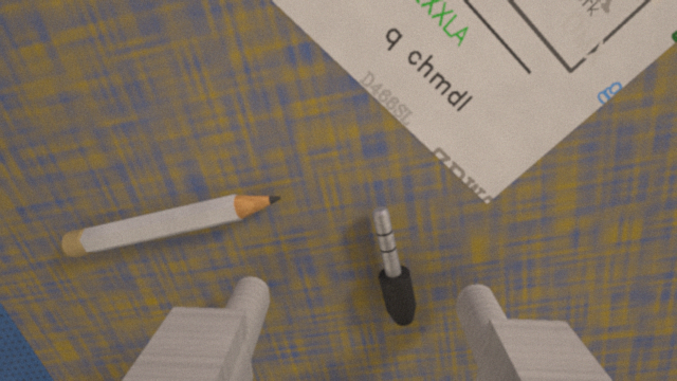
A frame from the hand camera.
Looking at this photo, what's the depth of the pencil at <163, 223>?
a. 8.4 centimetres
b. 13.2 centimetres
c. 32.8 centimetres
d. 20.8 centimetres
b

Estimate the camera's range to the plug at <394, 275>.
a. 13.7 centimetres
b. 46.7 centimetres
c. 25.3 centimetres
a

Measure how far the pencil at <163, 223> and the plug at <394, 275> are from each other.
a. 4.9 centimetres
b. 9.2 centimetres
c. 32.5 centimetres
d. 17.3 centimetres
b

